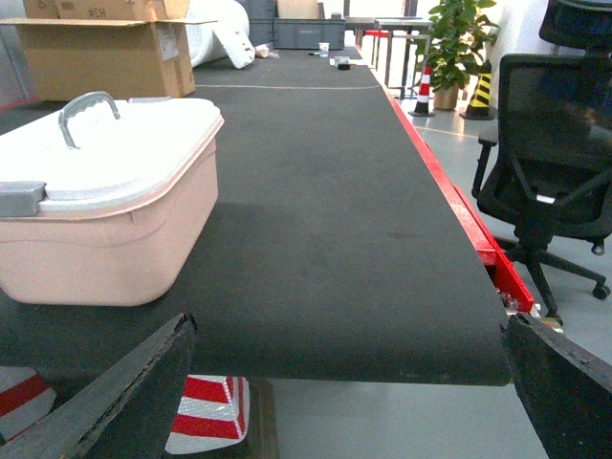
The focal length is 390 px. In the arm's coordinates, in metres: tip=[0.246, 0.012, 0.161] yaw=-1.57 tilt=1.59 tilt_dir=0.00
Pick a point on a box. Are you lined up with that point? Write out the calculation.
Box: at (106, 240)
Spot straight below the gripper: below the picture
Offset right in the picture ~ -0.204 m
Offset up in the picture ~ 0.237 m
Picture right, in the arm's axes = (cos(yaw), sin(yaw)) = (cos(-1.57), sin(-1.57)) = (0.001, -1.000)
Picture up, in the arm's axes = (-sin(yaw), cos(yaw)) = (1.000, 0.001)
Move = offset right * picture right + offset up * picture up = -0.204 * (0.001, -1.000) + 0.237 * (1.000, 0.001) = (0.237, 0.204) m
Target = tip + move = (0.246, 0.012) + (0.237, 0.204) = (0.483, 0.216) m
Length of the move = sqrt(0.237**2 + 0.204**2) = 0.313 m
Lined up (within 0.02 m)? 0.313 >= 0.02, so no
